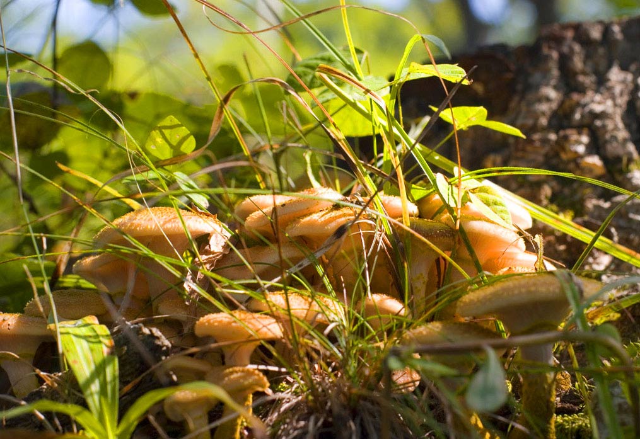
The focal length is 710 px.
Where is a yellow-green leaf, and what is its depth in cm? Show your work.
Position in the image: (431, 71)
Edge pixels: (402, 70), (466, 74)
Apparent size = sqrt((466 - 402)**2 + (74 - 70)**2) = 64 px
Physical size ~ 3.4 cm
Distance = focal length * physical size / apparent size = 710 * 3.4 / 64 = 37.7 cm
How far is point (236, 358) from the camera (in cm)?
32.4
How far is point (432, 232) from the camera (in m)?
0.362
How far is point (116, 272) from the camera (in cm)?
39.7
